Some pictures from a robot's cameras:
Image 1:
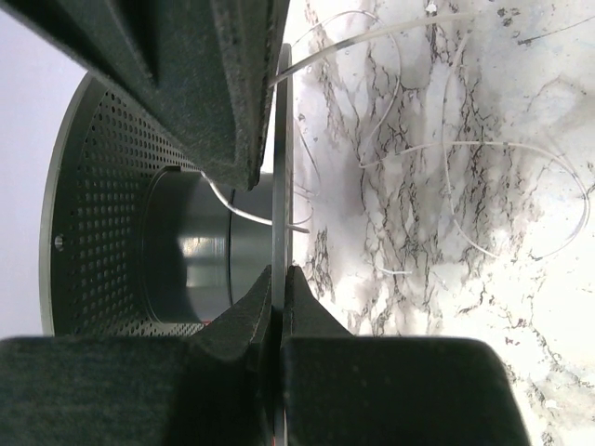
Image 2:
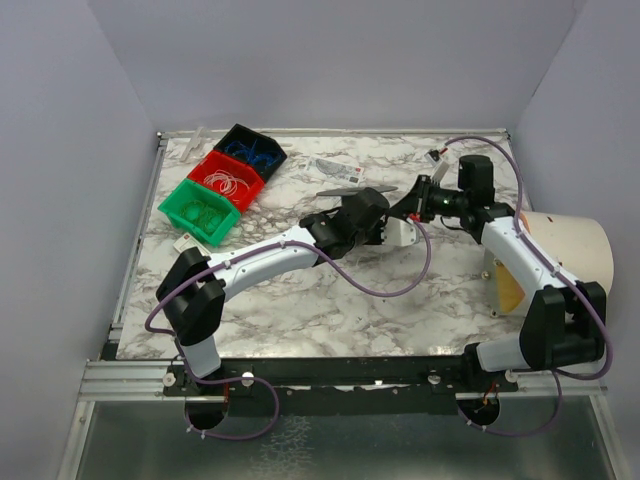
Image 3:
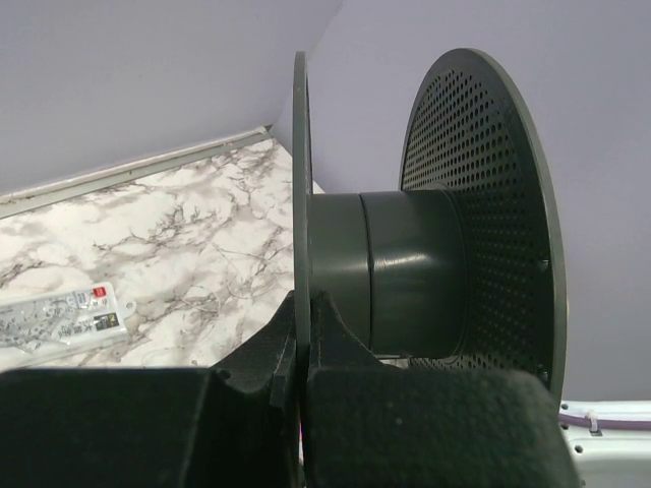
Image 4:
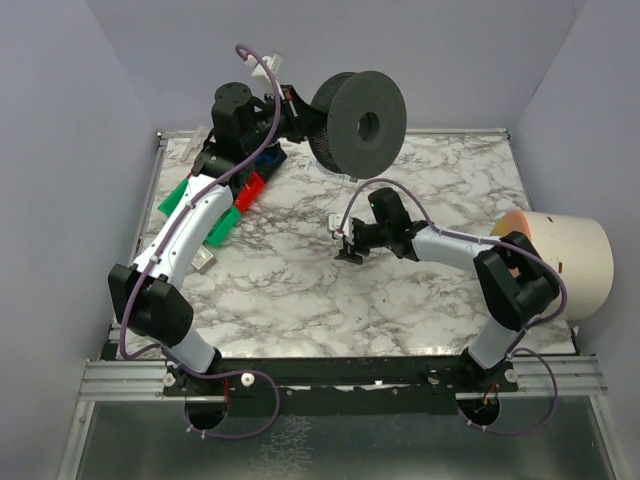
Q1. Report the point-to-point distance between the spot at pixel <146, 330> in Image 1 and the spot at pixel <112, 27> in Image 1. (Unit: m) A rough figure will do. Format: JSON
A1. {"answer_m": 0.13}

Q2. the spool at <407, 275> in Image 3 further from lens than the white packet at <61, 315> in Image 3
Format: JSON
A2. {"answer": false}

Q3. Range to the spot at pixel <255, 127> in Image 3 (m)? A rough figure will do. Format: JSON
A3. {"answer_m": 0.87}

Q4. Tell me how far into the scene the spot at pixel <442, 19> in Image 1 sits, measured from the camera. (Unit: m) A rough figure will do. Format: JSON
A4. {"answer_m": 0.24}

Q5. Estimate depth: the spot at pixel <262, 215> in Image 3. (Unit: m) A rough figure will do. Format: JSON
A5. {"answer_m": 0.73}

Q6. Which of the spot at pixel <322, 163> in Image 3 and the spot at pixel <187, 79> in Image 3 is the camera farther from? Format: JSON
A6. {"answer": "spot at pixel <322, 163> in Image 3"}

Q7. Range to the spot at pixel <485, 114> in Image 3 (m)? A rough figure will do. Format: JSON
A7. {"answer_m": 0.15}

